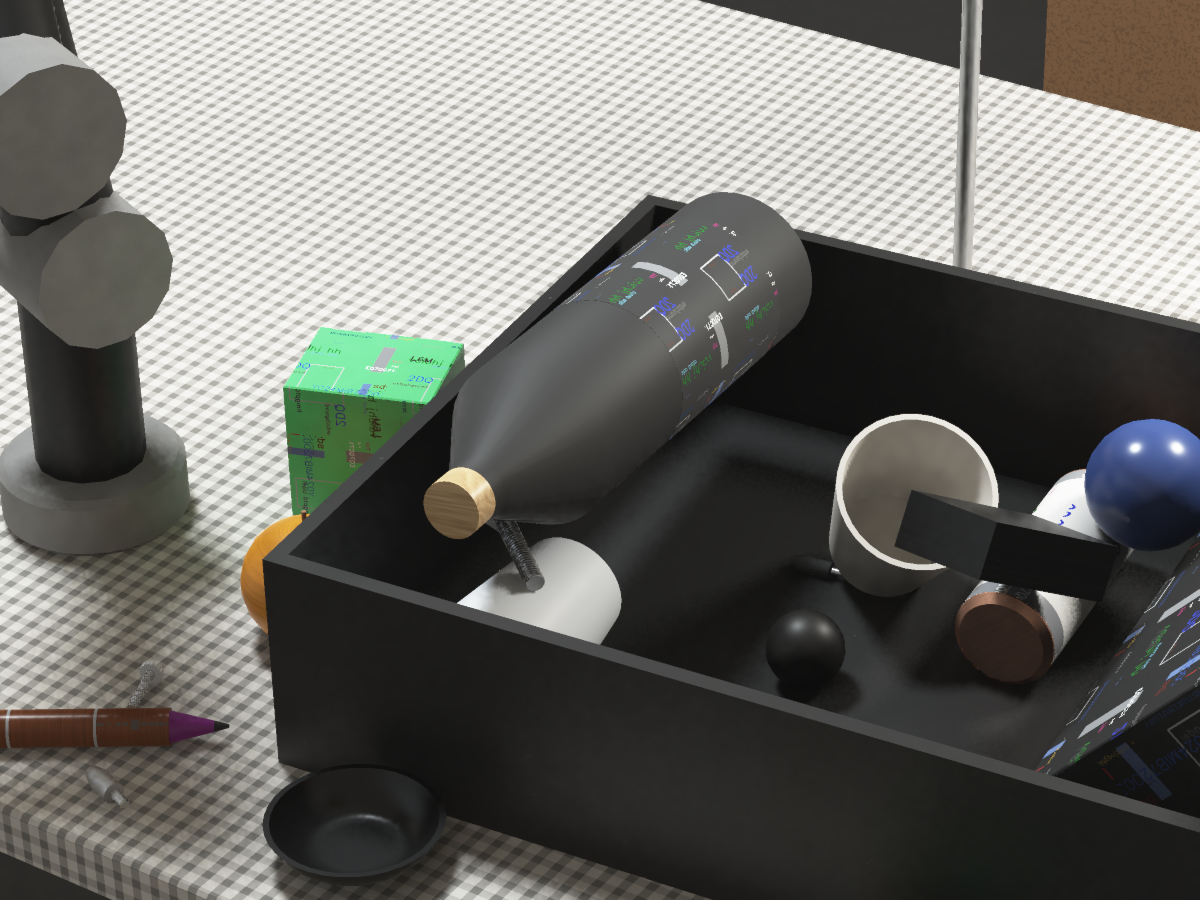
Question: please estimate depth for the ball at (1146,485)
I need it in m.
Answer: Looks like 1.86 meters.

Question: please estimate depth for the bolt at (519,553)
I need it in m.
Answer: Looks like 1.83 meters.

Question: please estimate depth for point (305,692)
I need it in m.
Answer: Looks like 1.80 meters.

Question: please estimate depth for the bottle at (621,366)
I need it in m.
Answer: Looks like 1.83 meters.

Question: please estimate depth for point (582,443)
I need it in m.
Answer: Looks like 1.79 meters.

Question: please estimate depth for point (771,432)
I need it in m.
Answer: Looks like 2.07 meters.

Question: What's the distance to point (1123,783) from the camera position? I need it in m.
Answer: The camera is 1.69 meters from point (1123,783).

